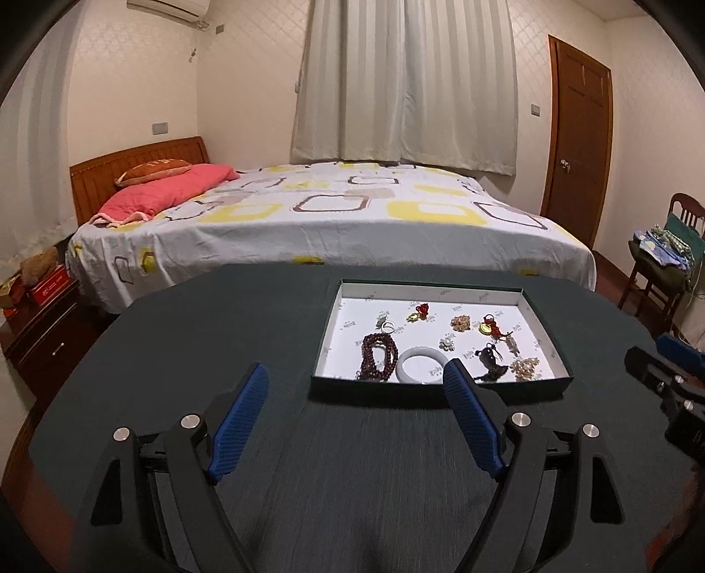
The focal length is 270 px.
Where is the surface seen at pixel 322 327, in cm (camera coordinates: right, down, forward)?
(-5.0, 4.9, 40.5)

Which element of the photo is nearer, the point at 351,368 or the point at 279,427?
the point at 279,427

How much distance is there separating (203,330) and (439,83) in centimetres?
199.7

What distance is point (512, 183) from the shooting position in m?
1.76

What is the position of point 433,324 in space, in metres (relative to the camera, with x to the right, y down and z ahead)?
(0.118, 0.044, 0.399)

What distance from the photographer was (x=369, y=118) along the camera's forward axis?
1.57 meters

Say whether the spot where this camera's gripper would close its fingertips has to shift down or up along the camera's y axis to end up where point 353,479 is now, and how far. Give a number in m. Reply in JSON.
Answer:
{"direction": "down", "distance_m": 0.137}

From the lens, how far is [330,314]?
0.38 meters

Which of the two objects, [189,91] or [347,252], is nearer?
[347,252]

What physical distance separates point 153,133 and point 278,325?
1.92 m

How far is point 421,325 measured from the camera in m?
0.40

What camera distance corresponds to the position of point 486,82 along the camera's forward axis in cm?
131.0

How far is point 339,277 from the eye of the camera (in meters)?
0.56

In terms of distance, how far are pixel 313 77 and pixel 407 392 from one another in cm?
202.7

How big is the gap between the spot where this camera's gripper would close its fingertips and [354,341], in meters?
0.24

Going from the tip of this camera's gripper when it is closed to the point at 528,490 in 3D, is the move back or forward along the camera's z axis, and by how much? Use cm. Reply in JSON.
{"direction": "back", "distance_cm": 8.7}

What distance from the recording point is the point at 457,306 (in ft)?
1.43

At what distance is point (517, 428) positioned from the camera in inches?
2.61

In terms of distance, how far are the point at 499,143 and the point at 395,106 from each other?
814 millimetres

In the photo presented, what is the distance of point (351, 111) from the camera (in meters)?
1.54

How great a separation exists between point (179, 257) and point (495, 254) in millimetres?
866

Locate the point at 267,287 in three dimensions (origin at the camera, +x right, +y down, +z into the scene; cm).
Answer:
(-17.7, -1.6, 52.0)

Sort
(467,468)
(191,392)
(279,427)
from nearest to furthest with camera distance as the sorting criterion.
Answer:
(467,468) → (279,427) → (191,392)

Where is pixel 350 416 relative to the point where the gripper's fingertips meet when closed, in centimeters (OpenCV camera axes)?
(-0.5, 9.6, 14.1)

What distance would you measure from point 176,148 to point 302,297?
190.4 cm

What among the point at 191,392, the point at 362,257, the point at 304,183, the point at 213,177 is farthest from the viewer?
the point at 213,177

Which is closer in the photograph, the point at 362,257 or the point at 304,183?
the point at 362,257
